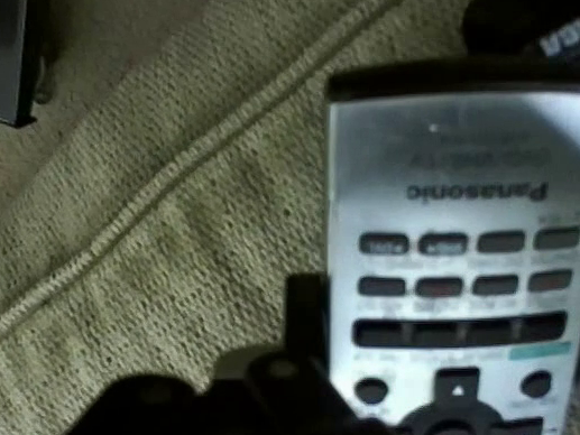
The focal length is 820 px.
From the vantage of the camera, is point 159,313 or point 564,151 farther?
point 159,313

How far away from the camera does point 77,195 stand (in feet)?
0.98

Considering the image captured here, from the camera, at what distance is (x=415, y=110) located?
0.13 meters

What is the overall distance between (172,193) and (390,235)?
13.7 cm

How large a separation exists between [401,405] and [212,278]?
0.11 meters

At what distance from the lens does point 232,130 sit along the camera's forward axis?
10.34 inches

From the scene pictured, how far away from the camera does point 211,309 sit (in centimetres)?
26.1

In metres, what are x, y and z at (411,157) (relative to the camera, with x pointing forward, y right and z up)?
(0.136, 0.020, 0.010)

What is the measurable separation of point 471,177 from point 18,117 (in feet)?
1.81

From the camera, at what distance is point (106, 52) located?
2.381 ft

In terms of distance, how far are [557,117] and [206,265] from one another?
0.15 metres

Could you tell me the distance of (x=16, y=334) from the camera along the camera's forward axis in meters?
0.29

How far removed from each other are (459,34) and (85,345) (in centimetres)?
15.7

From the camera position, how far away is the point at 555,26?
0.693ft

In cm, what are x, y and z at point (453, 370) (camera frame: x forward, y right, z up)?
(15.7, 3.1, -2.9)

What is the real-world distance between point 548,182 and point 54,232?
0.21 metres

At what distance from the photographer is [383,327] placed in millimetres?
153

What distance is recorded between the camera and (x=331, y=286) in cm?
15.0

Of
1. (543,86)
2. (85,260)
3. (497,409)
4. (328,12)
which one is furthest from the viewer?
(85,260)

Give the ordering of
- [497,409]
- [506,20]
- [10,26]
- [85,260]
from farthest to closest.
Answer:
1. [10,26]
2. [85,260]
3. [506,20]
4. [497,409]

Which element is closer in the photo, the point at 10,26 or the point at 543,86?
the point at 543,86

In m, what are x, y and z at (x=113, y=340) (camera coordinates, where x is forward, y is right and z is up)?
(0.274, -0.058, -0.041)

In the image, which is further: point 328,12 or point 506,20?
point 328,12
